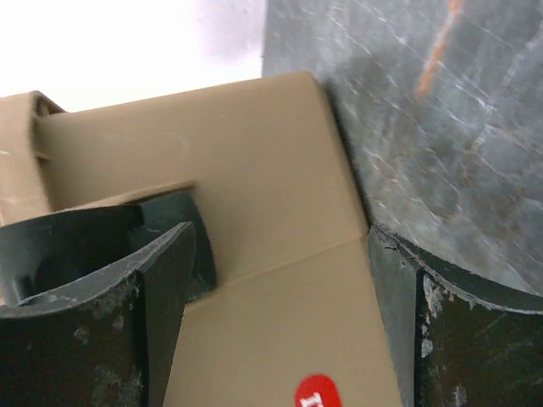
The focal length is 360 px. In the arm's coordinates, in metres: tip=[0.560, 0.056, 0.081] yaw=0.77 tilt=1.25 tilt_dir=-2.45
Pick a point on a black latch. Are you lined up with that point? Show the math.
Black latch: pixel (181, 228)
Going straight down, the gripper lands at: (417, 191)
Error right in the picture ≈ -0.006 m
Error up in the picture ≈ 0.011 m, after correcting for the viewing angle (in raw pixels, the point is below the landing spot)
Picture right, in the arm's axes = (cos(yaw), sin(yaw)) = (cos(0.77), sin(0.77)) = (0.718, 0.696)
Picture up, in the arm's axes = (-sin(yaw), cos(yaw)) = (-0.696, 0.718)
Move = error right × picture right + error up × picture up = -0.006 × (0.718, 0.696) + 0.011 × (-0.696, 0.718) = (-0.012, 0.004) m
New position = tip + move = (0.560, 0.056) + (-0.012, 0.004) = (0.548, 0.060) m
Length of the move = √((-0.012)² + 0.004²) = 0.013 m
Lined up (within 0.02 m)? 0.013 < 0.02, so yes
